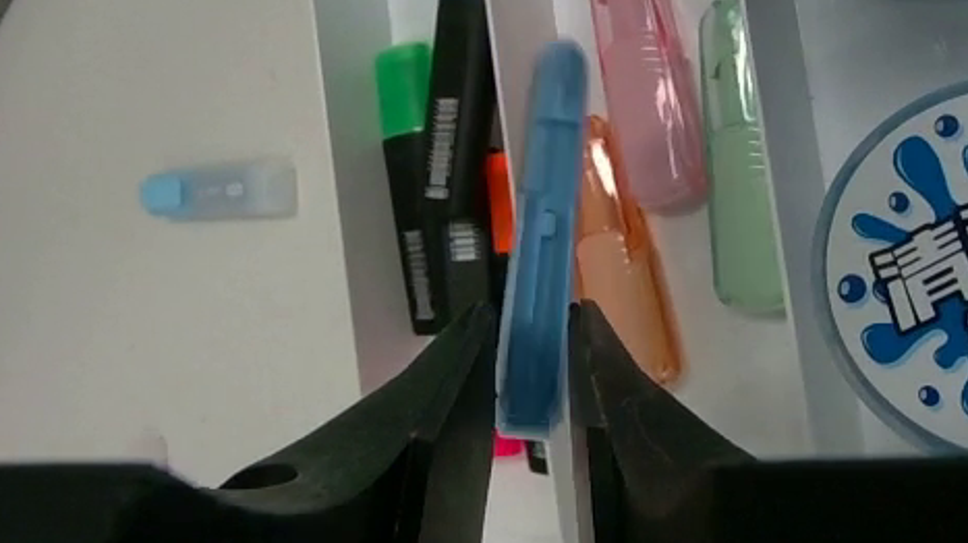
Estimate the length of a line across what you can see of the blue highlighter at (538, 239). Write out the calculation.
Real size ≈ 1.0 cm
Endpoints: (517, 238), (573, 242)
Apparent size = √((573 − 517)² + (242 − 238)²) = 56 px
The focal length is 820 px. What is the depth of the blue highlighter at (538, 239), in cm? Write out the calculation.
Depth = focal length × real size ÷ apparent size = 820 × 1.0 ÷ 56 = 14.6 cm
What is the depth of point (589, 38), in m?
0.258
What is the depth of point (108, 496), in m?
0.033
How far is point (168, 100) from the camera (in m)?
0.432
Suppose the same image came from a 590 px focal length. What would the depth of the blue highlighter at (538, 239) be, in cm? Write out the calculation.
Depth = focal length × real size ÷ apparent size = 590 × 1.0 ÷ 56 = 10.5 cm
